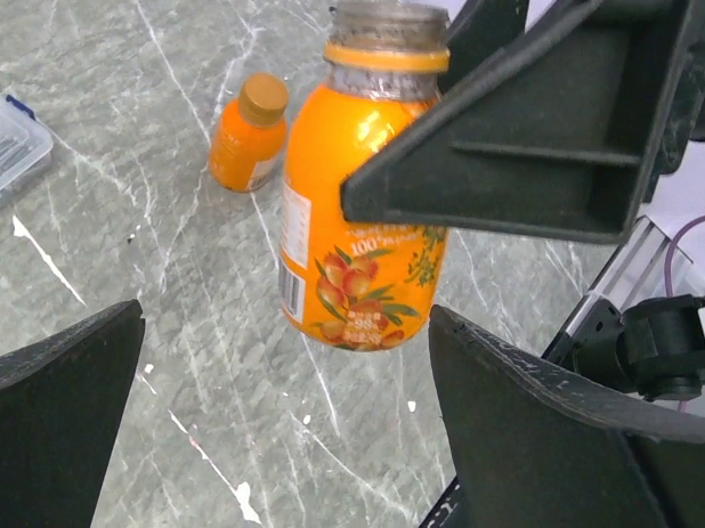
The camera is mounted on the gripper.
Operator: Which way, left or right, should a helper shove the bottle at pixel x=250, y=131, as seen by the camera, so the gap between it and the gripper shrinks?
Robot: right
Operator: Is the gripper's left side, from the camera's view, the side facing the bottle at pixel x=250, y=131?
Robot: yes
